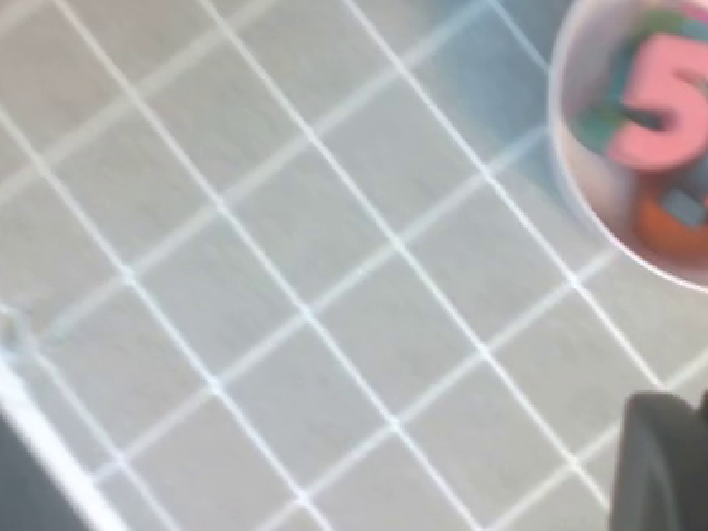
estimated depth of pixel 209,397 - 32.0 cm
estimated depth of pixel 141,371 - 31.9 cm
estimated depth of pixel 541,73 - 33.9 cm
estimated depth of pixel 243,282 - 32.5 cm
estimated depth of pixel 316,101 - 33.2 cm
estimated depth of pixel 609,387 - 33.0 cm
